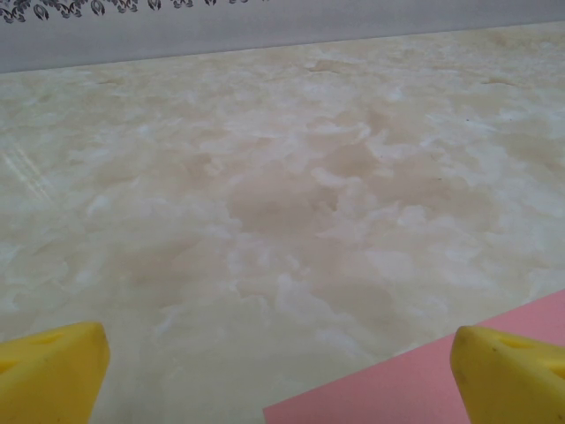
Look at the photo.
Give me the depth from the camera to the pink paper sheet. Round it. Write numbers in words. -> Six inches.
